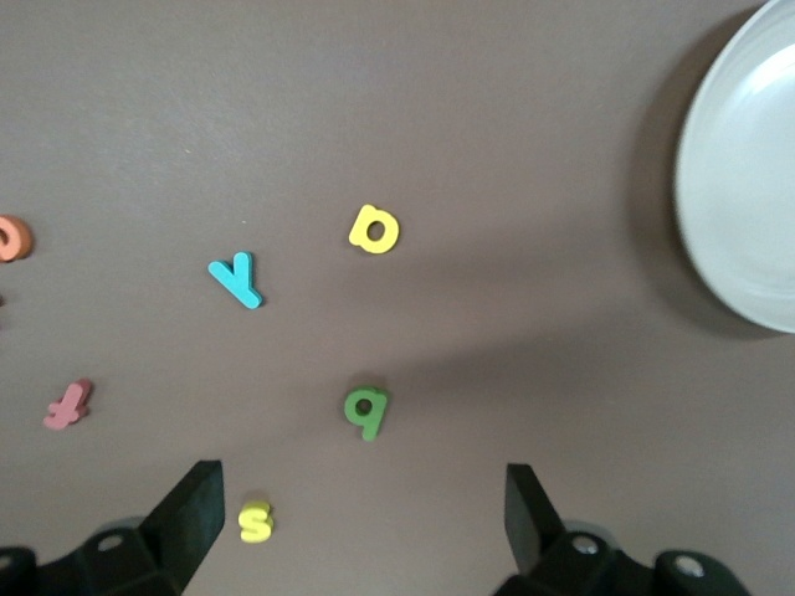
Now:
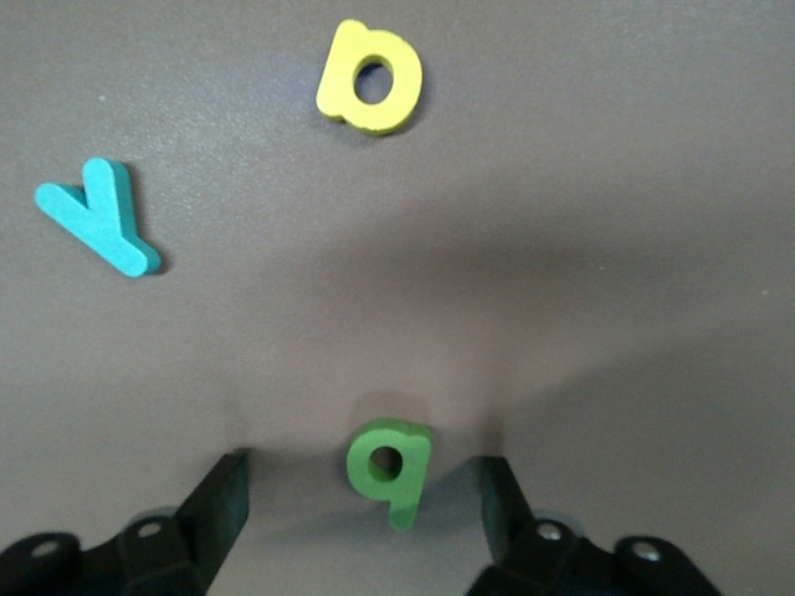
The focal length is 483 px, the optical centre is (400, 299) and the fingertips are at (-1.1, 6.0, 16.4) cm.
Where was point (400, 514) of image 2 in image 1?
[368, 433]
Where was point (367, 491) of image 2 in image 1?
[353, 420]
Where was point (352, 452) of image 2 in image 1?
[348, 400]
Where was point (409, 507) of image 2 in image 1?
[373, 430]
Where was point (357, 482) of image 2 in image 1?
[348, 416]
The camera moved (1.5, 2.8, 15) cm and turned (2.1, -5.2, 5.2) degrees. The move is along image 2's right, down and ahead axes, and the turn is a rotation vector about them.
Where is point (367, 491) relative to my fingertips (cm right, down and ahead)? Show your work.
In image 1: (353, 420)
Lens distortion: small
Corrected for the turn = (353, 420) rotated by (-2.1, 5.2, -5.2) degrees = (409, 440)
Disparity in y = 440 - 491 = -51 px
Pixels from centre = 440 - 299 = 141 px
Depth = (focal length × move down - pixels from centre × move ahead) / disparity = (483 × 2.8 - 141 × 15) / (-51) = (1352.4 - 2115) / (-51) = -762.6 / (-51) = 15.0 cm
Right of the camera = (x - centre x) × depth / focal length = (367 - 400) × 15.0 / 483 = -1.0 cm
Down from the camera = (y - centre y) × depth / focal length = (491 - 299) × 15.0 / 483 = 6.0 cm
Offset = (right, down, depth) - fingertips = (-1.0, 6.0, 15.0) - (-1.1, 6.0, 16.4) = (0.1, 0.0, -1.4) cm
Between the fingers? yes
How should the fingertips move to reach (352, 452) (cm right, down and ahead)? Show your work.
In image 1: (348, 400)
Lens distortion: small
Corrected for the turn = (348, 400) rotated by (-2.1, 5.2, -5.2) degrees = (402, 420)
Disparity in x = 402 - 352 = 50 px
Pixels from centre = 402 - 400 = 2 px
Depth = (focal length × move right - pixels from centre × move ahead) / disparity = (483 × 1.5 - 2 × 15) / 50 = (724.5 - 30) / 50 = 694.5 / 50 = 13.9 cm
Right of the camera = (x - centre x) × depth / focal length = (352 - 400) × 13.9 / 483 = -1.4 cm
Down from the camera = (y - centre y) × depth / focal length = (452 - 299) × 13.9 / 483 = 4.4 cm
Offset = (right, down, depth) - fingertips = (-1.4, 4.4, 13.9) - (-1.1, 6.0, 16.4) = (-0.3, -1.6, -2.5) cm
Between the fingers? no
